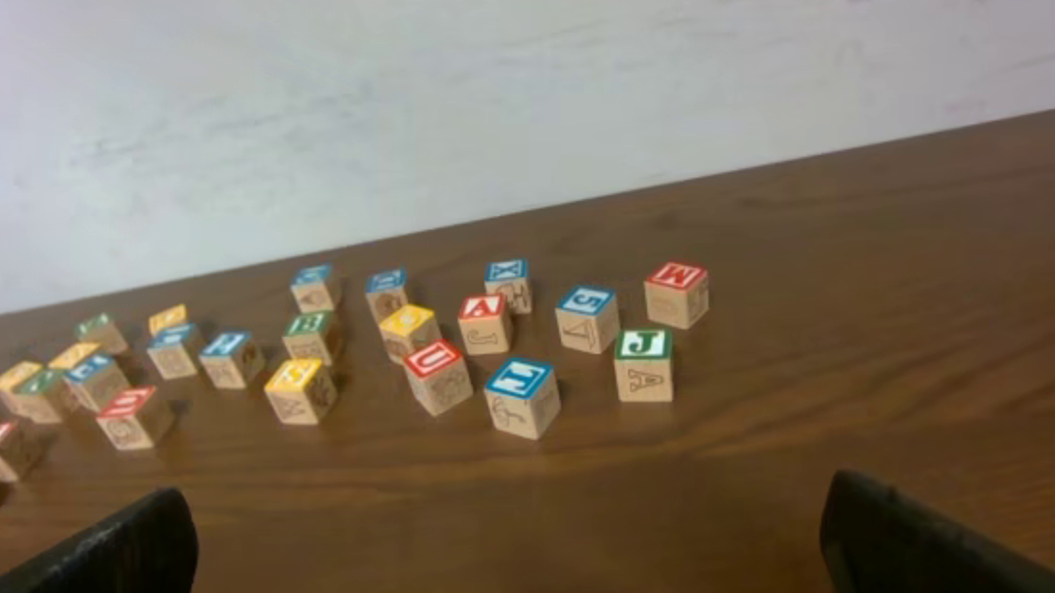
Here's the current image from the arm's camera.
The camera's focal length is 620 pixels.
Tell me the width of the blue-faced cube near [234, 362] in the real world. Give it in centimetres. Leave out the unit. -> 4.1
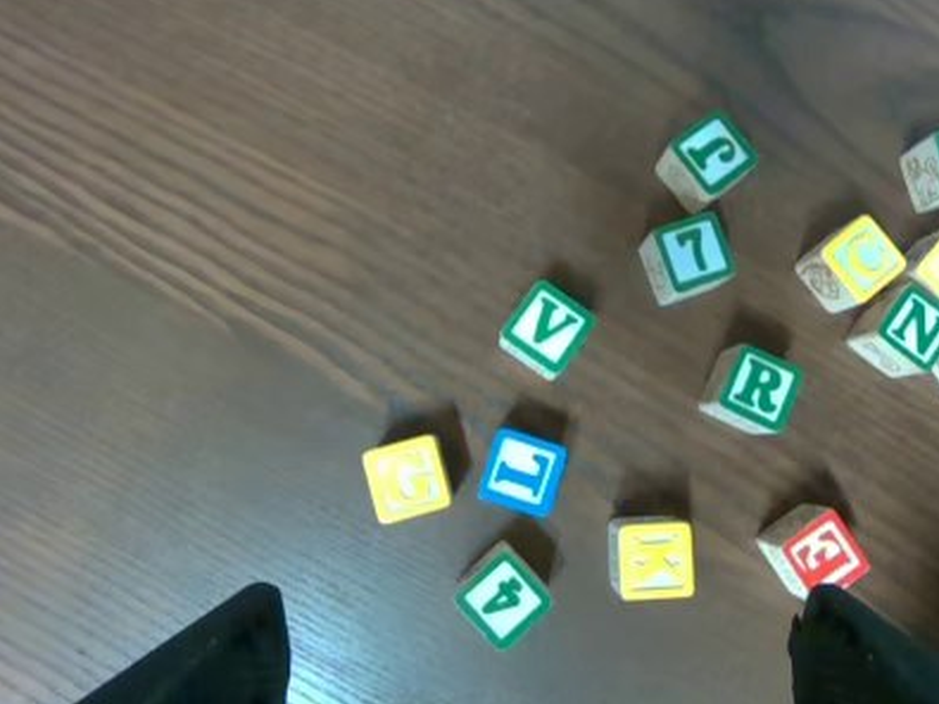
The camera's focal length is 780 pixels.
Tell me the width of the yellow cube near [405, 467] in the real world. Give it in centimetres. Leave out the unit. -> 3.2
